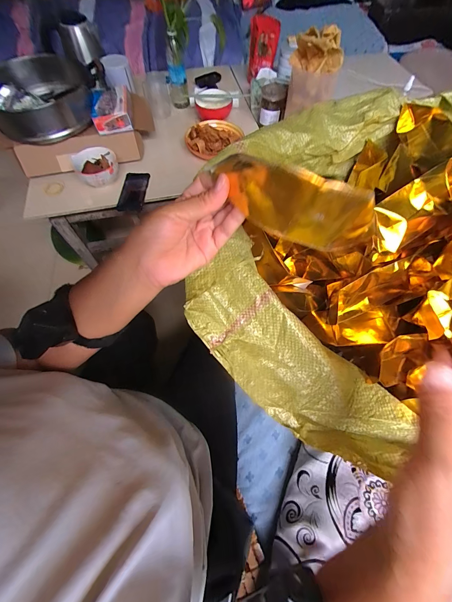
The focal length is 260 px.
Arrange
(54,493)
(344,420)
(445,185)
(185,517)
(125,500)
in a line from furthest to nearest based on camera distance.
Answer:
(445,185)
(344,420)
(185,517)
(125,500)
(54,493)

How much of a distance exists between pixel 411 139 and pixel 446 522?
0.506m

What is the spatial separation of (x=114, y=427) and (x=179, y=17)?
124.7 centimetres

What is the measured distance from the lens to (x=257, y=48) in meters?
1.067

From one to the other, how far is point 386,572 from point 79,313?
322 mm

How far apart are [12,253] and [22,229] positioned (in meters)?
0.146

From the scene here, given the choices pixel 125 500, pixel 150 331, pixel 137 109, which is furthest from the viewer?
pixel 137 109

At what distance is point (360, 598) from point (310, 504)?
0.343 m

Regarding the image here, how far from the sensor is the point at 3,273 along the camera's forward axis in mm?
1497

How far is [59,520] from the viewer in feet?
0.538

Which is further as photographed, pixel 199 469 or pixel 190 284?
pixel 199 469

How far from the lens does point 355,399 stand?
0.280 metres

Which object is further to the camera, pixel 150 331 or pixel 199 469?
pixel 150 331

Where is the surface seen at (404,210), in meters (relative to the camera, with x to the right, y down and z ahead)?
(0.211, -0.107, 0.311)

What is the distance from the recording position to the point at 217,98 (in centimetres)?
99.1

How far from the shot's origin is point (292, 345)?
292 millimetres

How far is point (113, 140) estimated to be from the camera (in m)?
0.831

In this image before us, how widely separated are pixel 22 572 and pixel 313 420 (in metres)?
0.245

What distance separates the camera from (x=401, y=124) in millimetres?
431

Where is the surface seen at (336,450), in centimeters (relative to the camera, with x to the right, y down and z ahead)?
(10.3, 13.9, 24.5)

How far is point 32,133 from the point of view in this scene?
770 millimetres

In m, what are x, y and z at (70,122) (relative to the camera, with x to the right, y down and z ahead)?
(-0.454, -0.520, 0.767)

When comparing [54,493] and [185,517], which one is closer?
[54,493]
